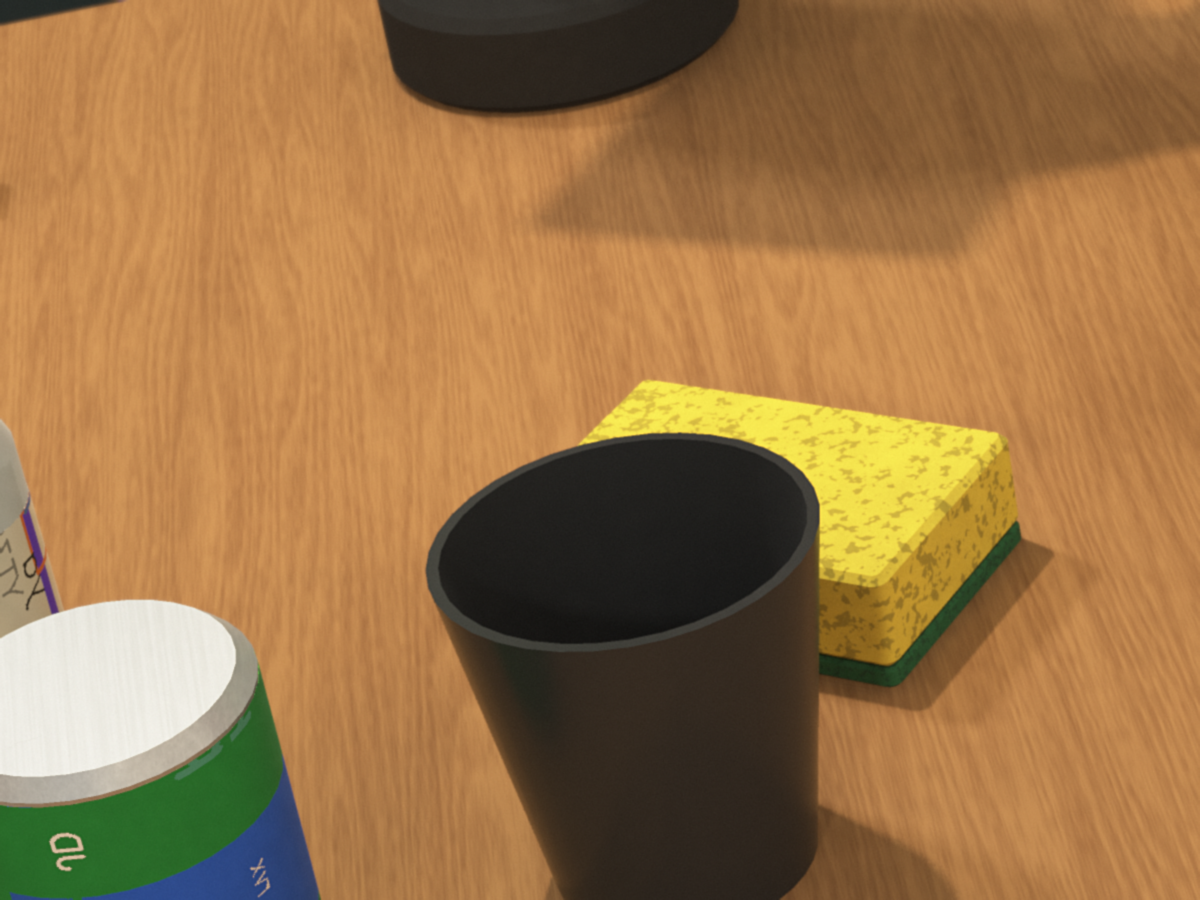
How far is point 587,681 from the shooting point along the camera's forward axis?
0.858 metres

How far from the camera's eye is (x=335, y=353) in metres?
1.185

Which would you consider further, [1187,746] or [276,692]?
[276,692]

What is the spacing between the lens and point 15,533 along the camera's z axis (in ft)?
3.117

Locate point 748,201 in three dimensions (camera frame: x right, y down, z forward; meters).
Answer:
(0.047, -0.078, 1.223)

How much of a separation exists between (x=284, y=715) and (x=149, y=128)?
38.6 cm

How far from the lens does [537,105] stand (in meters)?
1.301

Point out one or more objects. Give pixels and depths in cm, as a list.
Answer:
- cup [660,715]: 86.4 cm

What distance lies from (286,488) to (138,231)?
19.2 centimetres

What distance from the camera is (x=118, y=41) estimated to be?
1.421m

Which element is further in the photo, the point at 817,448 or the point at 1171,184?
the point at 1171,184

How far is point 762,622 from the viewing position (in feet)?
2.830

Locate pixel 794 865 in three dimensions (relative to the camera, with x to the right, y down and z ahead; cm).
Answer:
(4.6, 9.7, 91.3)

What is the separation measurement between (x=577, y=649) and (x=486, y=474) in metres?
0.257

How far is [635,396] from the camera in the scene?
41.81 inches

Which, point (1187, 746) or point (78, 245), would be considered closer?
point (1187, 746)

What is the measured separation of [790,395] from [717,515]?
0.628 feet

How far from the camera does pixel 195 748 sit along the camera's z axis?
0.817 m
